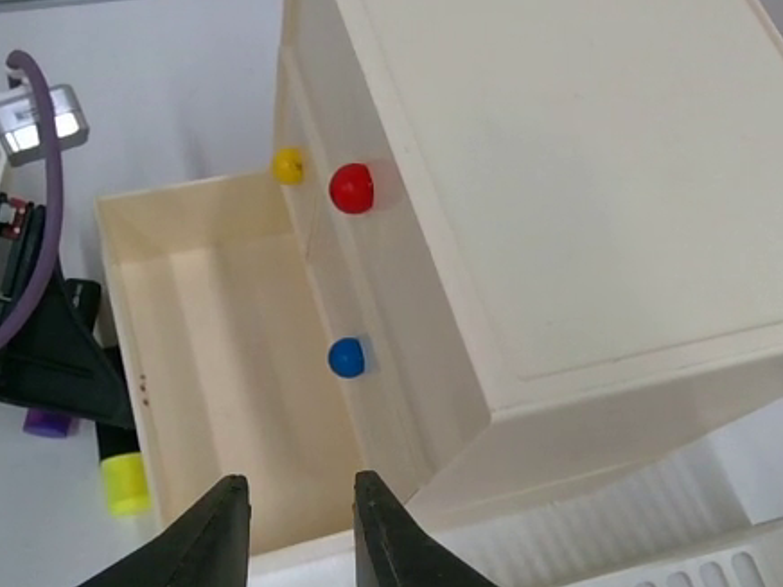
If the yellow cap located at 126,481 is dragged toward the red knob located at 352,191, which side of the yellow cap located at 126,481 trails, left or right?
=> left
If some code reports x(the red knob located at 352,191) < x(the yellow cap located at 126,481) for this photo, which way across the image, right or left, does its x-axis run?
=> left
